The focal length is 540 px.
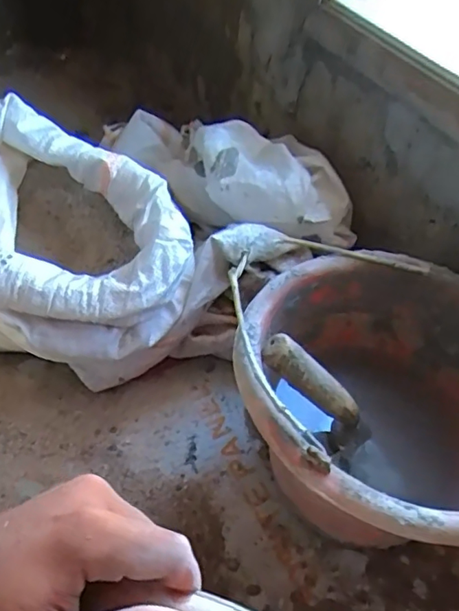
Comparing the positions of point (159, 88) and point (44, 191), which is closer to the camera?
point (44, 191)

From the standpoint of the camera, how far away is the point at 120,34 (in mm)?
1165

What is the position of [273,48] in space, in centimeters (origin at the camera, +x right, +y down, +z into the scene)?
(6.0, -35.2, 73.8)

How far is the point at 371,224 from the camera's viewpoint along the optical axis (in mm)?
688

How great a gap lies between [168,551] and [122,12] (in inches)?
46.21

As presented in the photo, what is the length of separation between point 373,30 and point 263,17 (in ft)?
0.67

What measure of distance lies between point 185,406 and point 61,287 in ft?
0.73

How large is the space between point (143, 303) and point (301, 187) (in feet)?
0.76

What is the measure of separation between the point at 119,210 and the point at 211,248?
0.375ft

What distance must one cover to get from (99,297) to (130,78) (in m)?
0.83

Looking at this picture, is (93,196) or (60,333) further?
(93,196)

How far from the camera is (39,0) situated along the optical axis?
1.30 m

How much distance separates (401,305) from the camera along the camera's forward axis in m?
0.57

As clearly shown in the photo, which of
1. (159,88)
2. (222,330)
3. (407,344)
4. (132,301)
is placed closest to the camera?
(132,301)

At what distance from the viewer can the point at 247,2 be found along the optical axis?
2.504 ft

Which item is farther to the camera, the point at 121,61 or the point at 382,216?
the point at 121,61

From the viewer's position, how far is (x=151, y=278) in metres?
0.51

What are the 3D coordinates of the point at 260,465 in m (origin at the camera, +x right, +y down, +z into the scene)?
(0.034, 0.180, 0.601)

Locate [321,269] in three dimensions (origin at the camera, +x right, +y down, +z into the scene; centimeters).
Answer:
(9.4, -3.7, 54.9)

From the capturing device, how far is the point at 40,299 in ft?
1.62

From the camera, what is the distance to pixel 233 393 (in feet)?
2.15

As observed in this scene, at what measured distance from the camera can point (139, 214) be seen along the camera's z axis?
573mm

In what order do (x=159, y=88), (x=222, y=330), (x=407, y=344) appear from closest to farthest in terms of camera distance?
(x=407, y=344), (x=222, y=330), (x=159, y=88)
